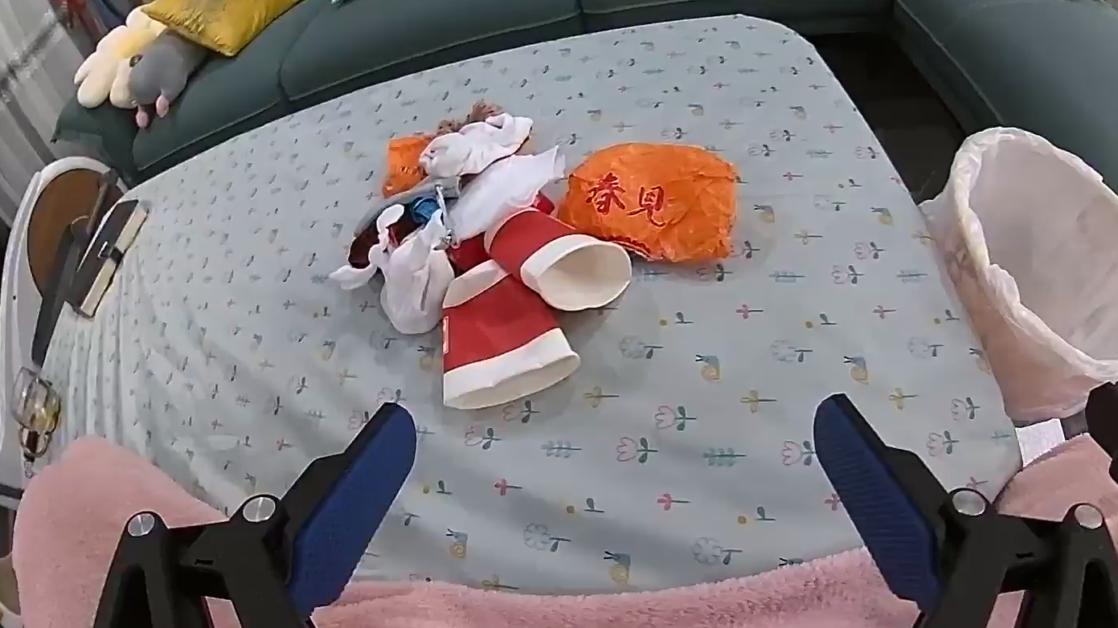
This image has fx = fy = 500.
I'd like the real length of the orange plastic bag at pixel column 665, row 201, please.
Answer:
127 millimeters.
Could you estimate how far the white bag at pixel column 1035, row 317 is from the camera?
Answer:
246 millimeters.
